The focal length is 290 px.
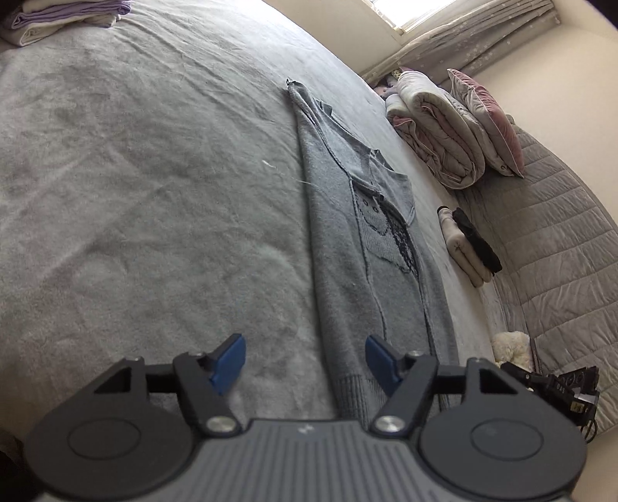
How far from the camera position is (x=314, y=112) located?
412 mm

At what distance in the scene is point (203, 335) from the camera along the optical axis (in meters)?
0.145

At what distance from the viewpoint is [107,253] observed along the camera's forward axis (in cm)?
12.4

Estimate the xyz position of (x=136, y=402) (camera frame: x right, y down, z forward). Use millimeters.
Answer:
(-44, 34, 61)

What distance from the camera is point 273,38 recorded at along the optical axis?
0.587 meters

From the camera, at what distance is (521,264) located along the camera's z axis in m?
0.869

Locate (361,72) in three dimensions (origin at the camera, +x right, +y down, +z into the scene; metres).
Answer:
(0.496, -1.738, 2.036)

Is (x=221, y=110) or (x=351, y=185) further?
(x=351, y=185)

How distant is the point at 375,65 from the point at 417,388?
2677 mm

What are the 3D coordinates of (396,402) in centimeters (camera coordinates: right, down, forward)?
(2.4, 3.5, 6.9)

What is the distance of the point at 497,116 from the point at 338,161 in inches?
41.19

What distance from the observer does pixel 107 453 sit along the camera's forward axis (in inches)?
1.63

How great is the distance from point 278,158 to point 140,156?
0.514 ft

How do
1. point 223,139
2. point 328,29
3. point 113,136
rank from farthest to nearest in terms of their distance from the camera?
point 328,29
point 223,139
point 113,136

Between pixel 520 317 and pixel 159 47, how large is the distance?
3.729 ft

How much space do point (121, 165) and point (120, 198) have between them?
2.8cm

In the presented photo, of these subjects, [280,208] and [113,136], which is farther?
[280,208]

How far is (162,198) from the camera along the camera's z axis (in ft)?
0.541

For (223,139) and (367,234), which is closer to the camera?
(223,139)

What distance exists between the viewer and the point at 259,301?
0.606ft

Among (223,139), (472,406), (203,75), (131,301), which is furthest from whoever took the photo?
(203,75)

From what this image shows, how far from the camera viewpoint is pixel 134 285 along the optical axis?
5.07 inches

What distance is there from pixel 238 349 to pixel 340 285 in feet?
0.439
